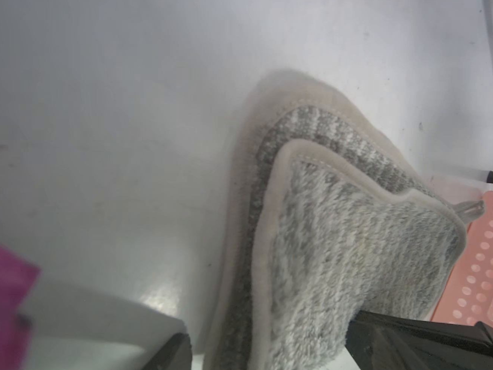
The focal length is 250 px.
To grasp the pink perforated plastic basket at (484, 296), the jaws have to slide right.
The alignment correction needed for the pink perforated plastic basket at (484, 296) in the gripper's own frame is 0.239 m to the right and 0.128 m down.
